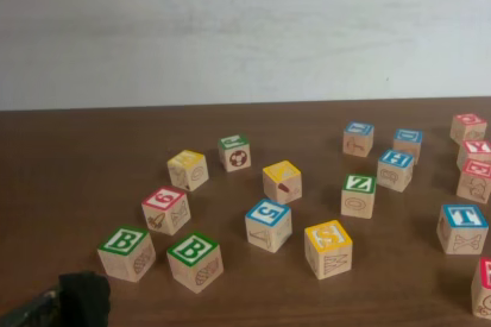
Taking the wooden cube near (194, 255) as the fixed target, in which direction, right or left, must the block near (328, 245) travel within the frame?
Left.
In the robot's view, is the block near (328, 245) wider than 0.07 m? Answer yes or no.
No.
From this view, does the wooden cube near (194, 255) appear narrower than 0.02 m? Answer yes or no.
No.
